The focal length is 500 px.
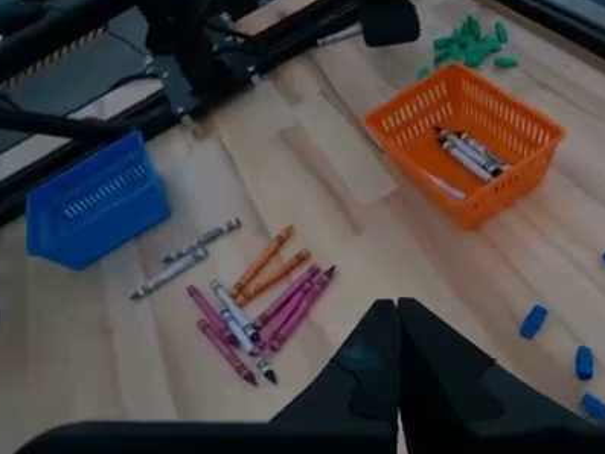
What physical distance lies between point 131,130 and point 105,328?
0.28 meters

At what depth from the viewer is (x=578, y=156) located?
1.400 ft

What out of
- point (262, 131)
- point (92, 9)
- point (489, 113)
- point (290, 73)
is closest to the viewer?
point (489, 113)

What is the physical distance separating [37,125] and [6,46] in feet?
1.40

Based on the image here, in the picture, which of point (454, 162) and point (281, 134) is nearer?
point (454, 162)

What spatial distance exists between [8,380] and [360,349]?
1.812 ft

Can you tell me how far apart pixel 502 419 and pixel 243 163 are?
0.55 meters

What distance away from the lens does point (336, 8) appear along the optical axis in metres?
0.72

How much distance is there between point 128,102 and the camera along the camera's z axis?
773 mm

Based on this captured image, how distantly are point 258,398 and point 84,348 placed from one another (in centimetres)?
20.9

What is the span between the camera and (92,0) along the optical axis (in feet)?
3.10

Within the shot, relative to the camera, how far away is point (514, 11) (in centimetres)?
58.0

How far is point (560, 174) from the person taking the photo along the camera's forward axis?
1.386ft

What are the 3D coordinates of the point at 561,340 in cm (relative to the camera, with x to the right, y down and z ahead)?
(18.6, 8.2, 34.0)

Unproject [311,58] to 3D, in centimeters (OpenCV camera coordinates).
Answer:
(1.4, -22.8, 67.5)

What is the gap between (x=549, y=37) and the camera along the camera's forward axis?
533mm

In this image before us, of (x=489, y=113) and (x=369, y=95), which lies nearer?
(x=489, y=113)

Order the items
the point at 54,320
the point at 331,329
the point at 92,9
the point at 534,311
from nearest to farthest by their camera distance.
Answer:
the point at 534,311 → the point at 331,329 → the point at 54,320 → the point at 92,9

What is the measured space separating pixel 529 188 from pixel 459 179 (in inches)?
2.58

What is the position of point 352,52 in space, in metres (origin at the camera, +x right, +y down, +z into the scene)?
(0.067, -0.228, 0.649)

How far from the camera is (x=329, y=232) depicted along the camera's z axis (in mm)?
481

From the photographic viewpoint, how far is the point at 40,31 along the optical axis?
0.94 m

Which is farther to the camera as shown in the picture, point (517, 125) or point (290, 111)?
point (290, 111)
